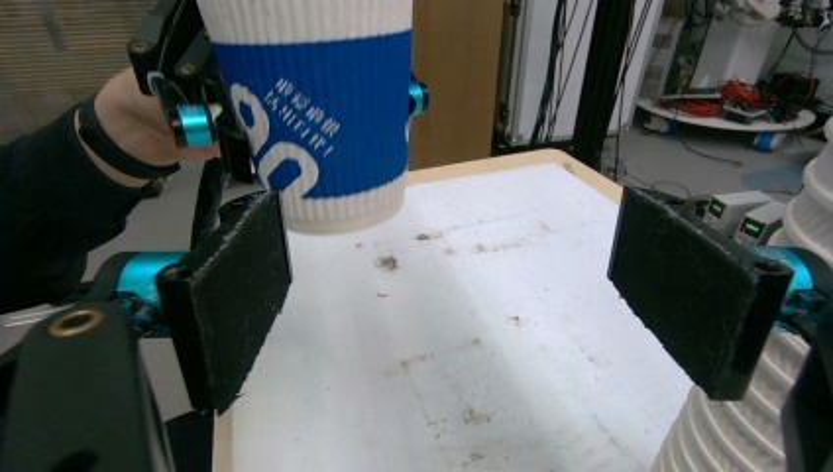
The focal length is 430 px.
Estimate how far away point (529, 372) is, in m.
0.360
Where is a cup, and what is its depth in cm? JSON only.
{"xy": [313, 54], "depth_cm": 12.2}
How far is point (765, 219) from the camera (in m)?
1.579
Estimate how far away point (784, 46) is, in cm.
299.6
